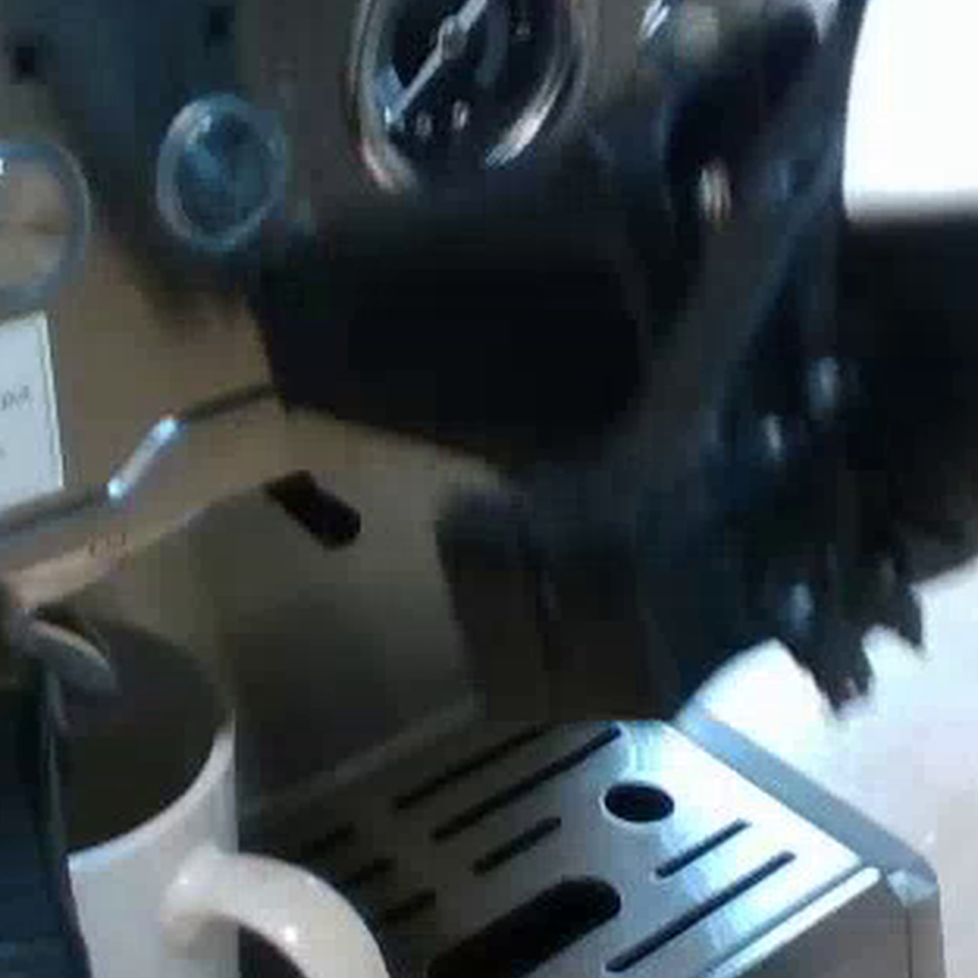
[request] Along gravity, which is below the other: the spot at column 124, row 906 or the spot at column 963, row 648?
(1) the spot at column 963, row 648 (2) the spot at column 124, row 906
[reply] (1) the spot at column 963, row 648
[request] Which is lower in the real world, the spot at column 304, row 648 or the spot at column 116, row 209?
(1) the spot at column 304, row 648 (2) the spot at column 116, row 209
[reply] (1) the spot at column 304, row 648
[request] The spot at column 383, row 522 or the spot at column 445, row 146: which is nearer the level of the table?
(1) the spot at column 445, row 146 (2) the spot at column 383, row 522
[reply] (2) the spot at column 383, row 522
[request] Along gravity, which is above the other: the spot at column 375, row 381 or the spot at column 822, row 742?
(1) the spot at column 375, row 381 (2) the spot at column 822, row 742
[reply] (1) the spot at column 375, row 381
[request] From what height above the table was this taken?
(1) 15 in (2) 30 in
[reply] (1) 15 in
